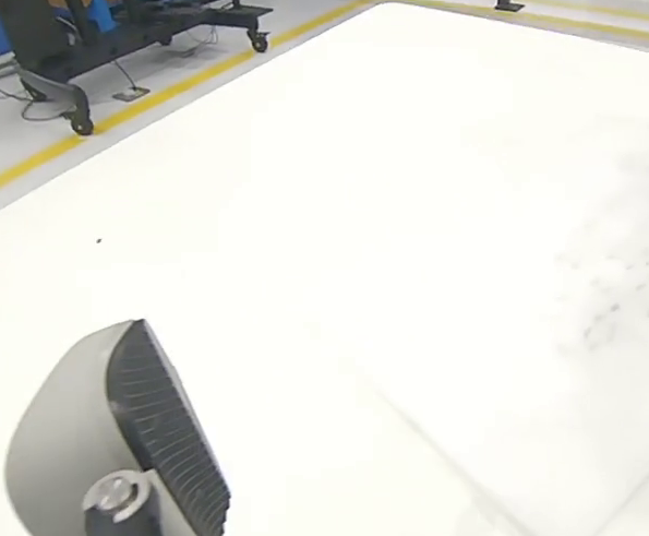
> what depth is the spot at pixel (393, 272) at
~335 millimetres
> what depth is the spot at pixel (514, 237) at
~349 millimetres
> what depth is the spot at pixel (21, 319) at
~337 millimetres
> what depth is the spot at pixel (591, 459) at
~218 millimetres
